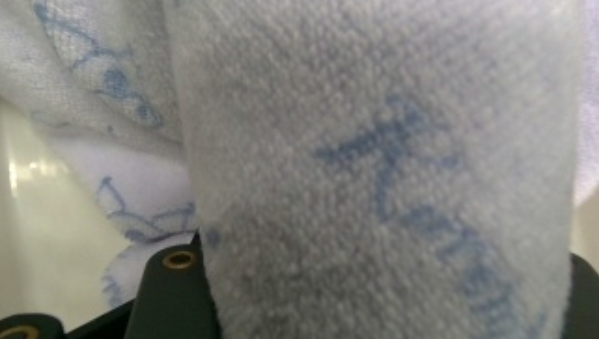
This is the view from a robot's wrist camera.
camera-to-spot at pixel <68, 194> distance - 13.1 cm
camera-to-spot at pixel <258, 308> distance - 6.3 cm
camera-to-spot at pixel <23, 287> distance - 12.3 cm
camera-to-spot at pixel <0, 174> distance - 12.4 cm
